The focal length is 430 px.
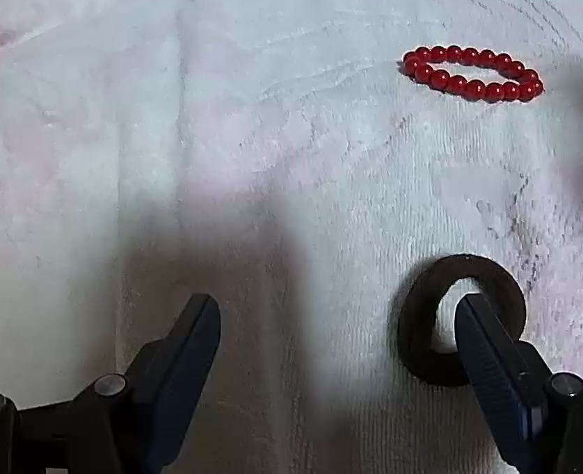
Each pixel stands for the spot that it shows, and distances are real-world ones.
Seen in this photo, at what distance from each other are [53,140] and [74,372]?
0.156 metres

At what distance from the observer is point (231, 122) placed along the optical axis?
0.210 meters

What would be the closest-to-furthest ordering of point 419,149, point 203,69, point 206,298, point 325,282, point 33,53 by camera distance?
point 206,298
point 325,282
point 419,149
point 203,69
point 33,53

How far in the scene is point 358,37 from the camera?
0.233 m

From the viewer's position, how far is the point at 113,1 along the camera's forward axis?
0.374 meters

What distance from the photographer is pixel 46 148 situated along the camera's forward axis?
0.778 ft

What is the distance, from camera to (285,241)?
0.169 metres

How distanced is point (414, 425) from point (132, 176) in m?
0.171

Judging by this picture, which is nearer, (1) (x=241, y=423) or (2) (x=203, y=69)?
(1) (x=241, y=423)

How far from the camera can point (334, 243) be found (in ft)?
0.537

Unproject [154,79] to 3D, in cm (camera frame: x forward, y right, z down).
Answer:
(24.9, -9.0, -9.8)

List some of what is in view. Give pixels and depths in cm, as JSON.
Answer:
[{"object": "white towel", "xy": [264, 46], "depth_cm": 24.3}]

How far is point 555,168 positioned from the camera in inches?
6.27

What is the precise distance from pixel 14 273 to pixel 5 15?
441mm

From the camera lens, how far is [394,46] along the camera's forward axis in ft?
0.726

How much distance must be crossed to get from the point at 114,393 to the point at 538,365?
0.090 metres

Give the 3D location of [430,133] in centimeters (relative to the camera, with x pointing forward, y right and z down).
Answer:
(18.1, 6.3, -4.6)

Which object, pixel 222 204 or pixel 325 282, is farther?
pixel 222 204
